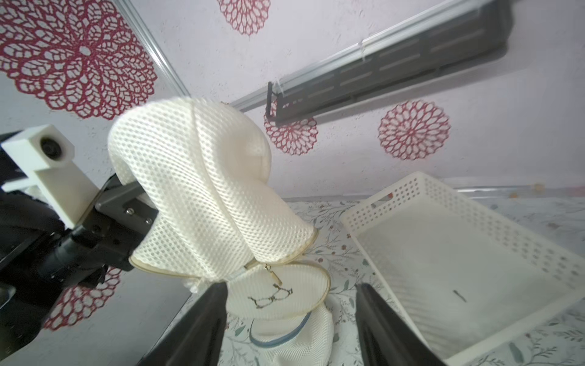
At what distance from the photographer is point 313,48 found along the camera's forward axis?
0.526 meters

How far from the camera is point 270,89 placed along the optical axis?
1.926 ft

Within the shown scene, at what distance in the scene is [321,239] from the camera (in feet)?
2.102

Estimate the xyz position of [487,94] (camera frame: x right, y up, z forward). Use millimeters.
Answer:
(441, 176, 454)

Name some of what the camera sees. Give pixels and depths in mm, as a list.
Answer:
- white perforated basket (475,208): 426 mm

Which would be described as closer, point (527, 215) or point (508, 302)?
point (508, 302)

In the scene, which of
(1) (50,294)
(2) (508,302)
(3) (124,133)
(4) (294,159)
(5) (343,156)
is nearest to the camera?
(3) (124,133)

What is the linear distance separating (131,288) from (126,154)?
719mm

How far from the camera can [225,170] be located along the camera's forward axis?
0.173 m

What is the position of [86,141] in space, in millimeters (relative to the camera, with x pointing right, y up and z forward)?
(-599, 102, 597)

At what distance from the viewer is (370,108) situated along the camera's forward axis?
0.572 meters

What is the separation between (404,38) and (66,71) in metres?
0.880

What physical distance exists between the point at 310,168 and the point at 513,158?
0.552 m

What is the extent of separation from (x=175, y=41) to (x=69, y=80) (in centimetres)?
31.3

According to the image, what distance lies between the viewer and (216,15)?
0.574 meters

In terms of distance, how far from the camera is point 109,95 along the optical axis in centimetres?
64.6

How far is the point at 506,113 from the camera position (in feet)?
1.507

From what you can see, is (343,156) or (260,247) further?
(343,156)
